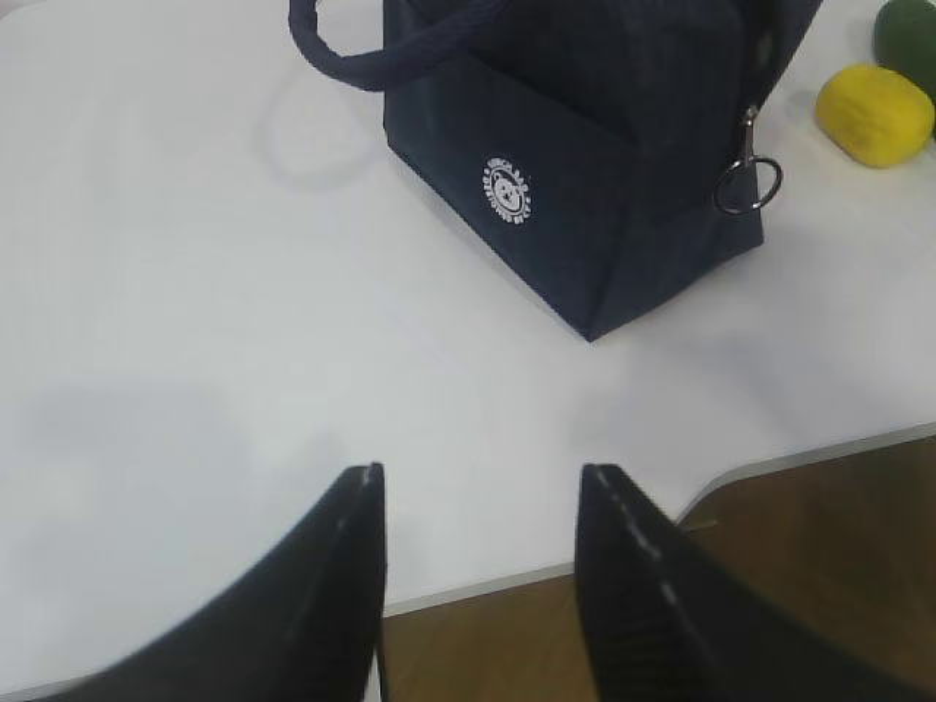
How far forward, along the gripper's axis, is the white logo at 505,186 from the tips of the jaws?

271 millimeters

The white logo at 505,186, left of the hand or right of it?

right

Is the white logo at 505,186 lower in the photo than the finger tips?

no

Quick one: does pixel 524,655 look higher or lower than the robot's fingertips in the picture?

lower

